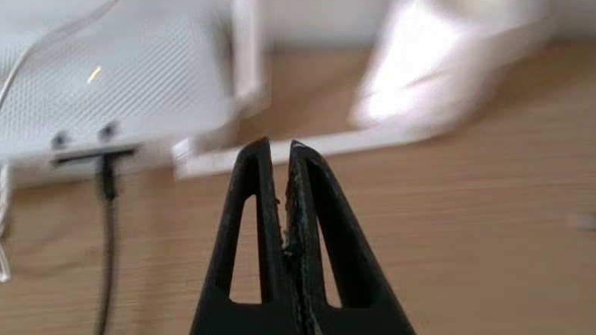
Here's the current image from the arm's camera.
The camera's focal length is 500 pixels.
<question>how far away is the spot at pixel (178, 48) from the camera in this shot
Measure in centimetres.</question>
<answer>37.1 cm</answer>
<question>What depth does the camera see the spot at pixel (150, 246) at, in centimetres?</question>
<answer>31.1 cm</answer>
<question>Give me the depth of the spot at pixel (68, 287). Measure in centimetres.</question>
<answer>28.9 cm</answer>
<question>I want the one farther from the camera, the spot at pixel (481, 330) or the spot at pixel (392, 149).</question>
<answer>the spot at pixel (392, 149)</answer>
